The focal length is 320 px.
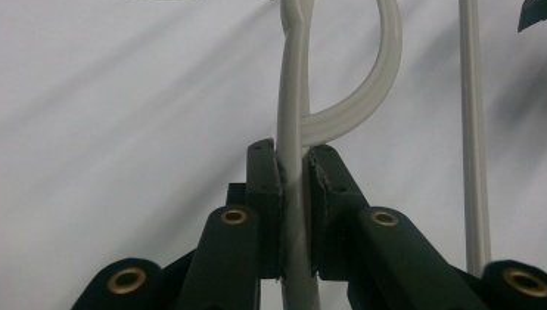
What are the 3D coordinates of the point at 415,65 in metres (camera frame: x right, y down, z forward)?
(0.122, -0.077, 0.278)

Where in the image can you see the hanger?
(292, 80)

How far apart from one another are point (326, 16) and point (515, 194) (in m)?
0.207

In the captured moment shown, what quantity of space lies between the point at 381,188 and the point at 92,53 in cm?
25.0

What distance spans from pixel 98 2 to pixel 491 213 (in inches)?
14.26

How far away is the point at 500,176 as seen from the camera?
0.239m

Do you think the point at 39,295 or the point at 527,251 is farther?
the point at 527,251

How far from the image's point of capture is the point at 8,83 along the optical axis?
9.32 inches

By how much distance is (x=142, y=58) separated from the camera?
0.257 m

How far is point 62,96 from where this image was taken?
236 mm

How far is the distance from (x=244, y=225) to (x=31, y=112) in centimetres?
23.9

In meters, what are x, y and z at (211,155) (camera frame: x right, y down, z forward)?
(-0.044, 0.000, 0.225)

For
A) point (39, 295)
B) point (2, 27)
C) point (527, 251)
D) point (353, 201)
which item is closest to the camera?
point (353, 201)

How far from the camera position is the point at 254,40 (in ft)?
0.902

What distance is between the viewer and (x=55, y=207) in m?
0.201

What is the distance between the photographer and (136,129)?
0.752 ft

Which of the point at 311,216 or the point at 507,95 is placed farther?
the point at 507,95

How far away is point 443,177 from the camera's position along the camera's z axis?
234mm
